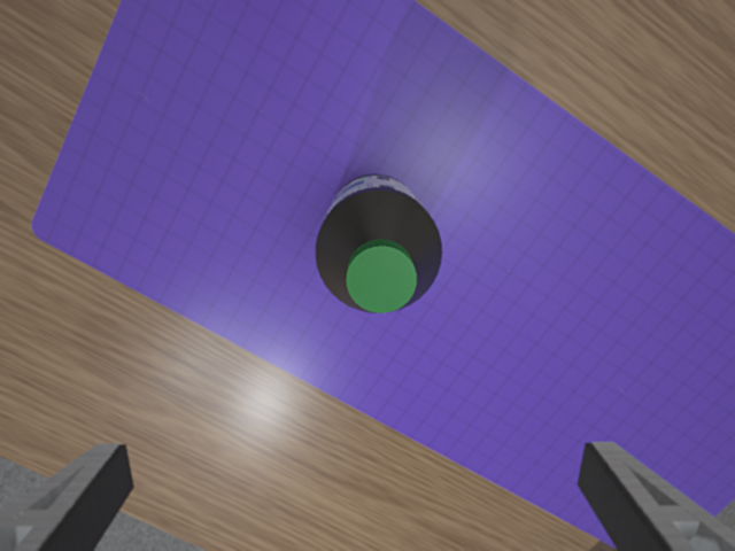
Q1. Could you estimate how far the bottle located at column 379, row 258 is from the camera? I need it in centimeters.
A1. Somewhere near 19 centimeters.

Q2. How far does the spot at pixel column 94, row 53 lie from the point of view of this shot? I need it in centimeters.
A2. Its depth is about 29 centimeters.

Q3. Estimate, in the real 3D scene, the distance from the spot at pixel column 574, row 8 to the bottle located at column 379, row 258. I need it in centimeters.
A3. ~23 centimeters

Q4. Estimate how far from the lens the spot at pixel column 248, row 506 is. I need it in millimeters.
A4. Somewhere near 405 millimeters.

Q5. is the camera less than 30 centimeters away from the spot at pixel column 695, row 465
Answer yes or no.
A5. no

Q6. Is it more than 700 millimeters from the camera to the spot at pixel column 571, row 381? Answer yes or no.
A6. no

